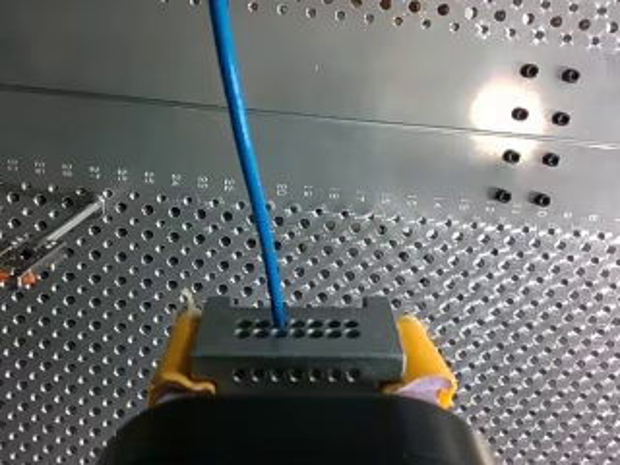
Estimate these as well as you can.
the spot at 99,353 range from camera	473 mm
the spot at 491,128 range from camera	436 mm
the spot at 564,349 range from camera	489 mm
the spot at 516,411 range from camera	504 mm
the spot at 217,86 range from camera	419 mm
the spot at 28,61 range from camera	409 mm
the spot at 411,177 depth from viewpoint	444 mm
